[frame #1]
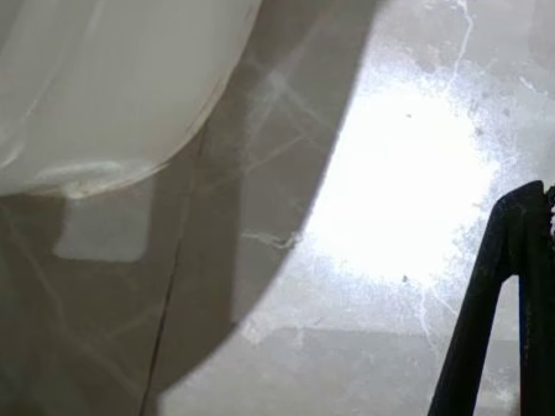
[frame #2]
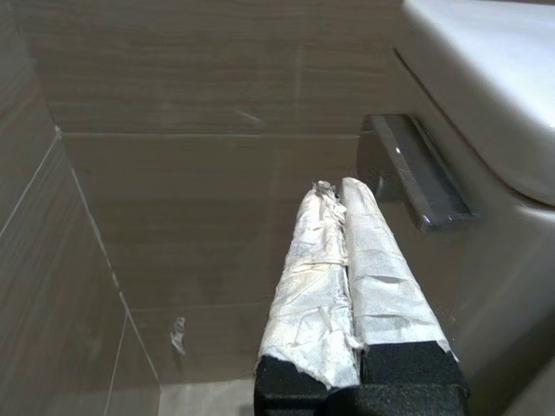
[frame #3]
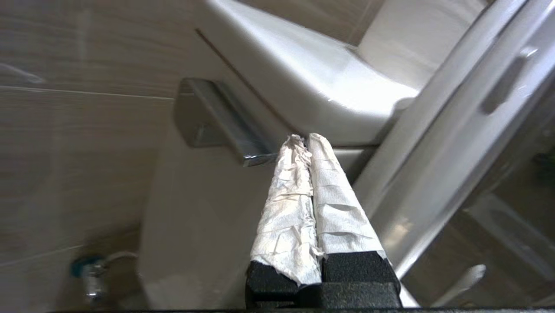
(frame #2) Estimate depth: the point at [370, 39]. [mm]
423
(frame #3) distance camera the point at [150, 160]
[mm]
465
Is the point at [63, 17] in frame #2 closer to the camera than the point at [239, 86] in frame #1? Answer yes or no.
yes
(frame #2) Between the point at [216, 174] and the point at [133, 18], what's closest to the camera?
point at [133, 18]
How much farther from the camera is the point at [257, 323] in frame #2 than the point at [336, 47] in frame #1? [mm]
133
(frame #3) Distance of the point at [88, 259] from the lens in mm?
552
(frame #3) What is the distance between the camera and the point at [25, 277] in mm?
505
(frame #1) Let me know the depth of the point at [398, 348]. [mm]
528
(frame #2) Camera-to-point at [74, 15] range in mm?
403
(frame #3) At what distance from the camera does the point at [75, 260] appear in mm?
538
